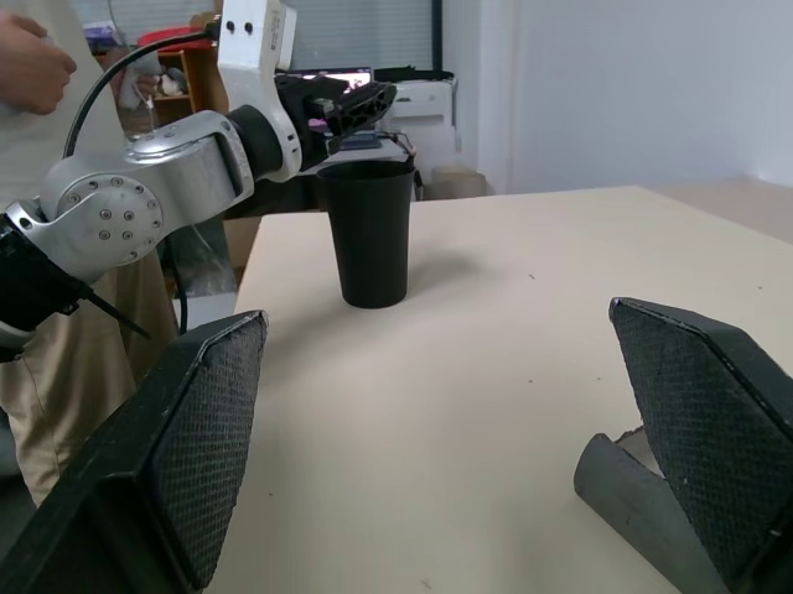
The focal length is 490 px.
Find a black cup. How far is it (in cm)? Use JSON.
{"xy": [364, 240], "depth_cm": 39.4}
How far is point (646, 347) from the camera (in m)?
0.089
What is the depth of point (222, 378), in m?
0.077
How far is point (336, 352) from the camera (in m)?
0.367
